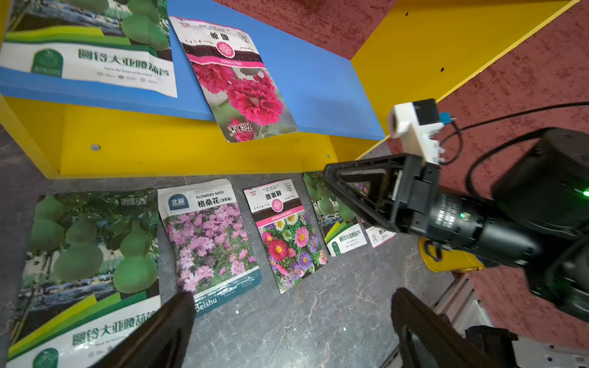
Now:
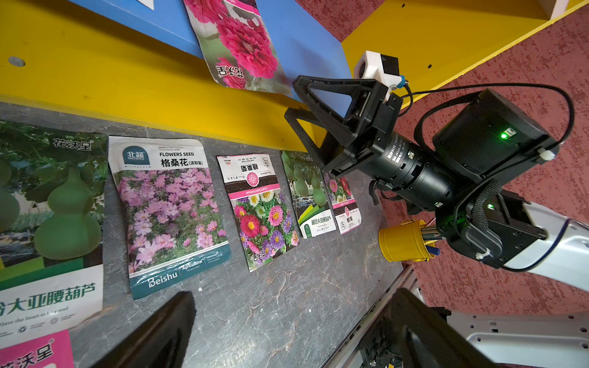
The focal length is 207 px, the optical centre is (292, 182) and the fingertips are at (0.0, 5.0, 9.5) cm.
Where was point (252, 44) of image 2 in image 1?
[258, 96]
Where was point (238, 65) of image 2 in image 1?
[246, 120]
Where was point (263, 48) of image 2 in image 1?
[269, 97]
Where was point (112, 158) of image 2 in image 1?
[161, 207]
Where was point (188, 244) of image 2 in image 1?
[223, 272]
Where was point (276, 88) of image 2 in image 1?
[282, 130]
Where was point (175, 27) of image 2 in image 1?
[193, 104]
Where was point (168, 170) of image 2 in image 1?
[204, 210]
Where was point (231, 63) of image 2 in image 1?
[240, 120]
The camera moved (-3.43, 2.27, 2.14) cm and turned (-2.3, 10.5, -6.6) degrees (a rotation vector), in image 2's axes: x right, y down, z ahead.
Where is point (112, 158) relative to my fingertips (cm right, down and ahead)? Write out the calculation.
Match in image 1: (161, 207)
Lens distortion: small, but non-square pixels can throw off triangulation
Depth by eye ≈ 22.8 cm
Right of the camera = (x - centre x) · depth / focal length = (112 - 292) · 22.8 / 207 = -19.8 cm
Down from the camera = (y - centre y) · depth / focal length = (158 - 182) · 22.8 / 207 = -2.6 cm
Offset = (right, down, depth) - fingertips = (-19.8, -2.6, 22.8) - (0.0, 5.0, 9.5) = (-19.8, -7.6, 13.3) cm
Between the fingers? no
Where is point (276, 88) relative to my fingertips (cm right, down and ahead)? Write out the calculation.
Match in image 1: (282, 130)
Lens distortion: small, but non-square pixels can throw off triangulation
Depth by eye ≈ 23.7 cm
Right of the camera ≈ -1.8 cm
Down from the camera ≈ -10.0 cm
Offset = (right, down, depth) - fingertips = (-1.8, -10.0, 23.7) - (0.0, 5.0, 9.5) = (-1.8, -15.0, 14.2) cm
Between the fingers? no
